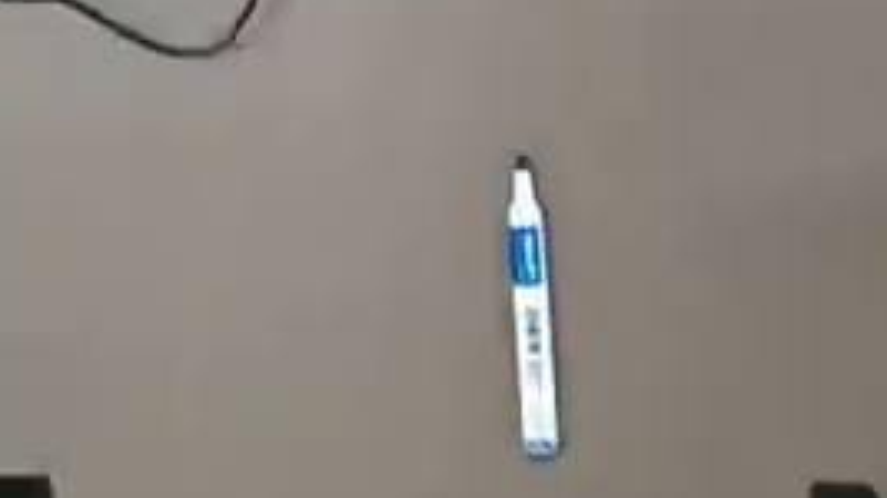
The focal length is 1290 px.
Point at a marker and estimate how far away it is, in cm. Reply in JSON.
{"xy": [533, 313], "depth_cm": 58.2}
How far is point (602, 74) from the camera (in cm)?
58.3
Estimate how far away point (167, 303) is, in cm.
60.3
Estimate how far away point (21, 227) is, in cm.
60.8
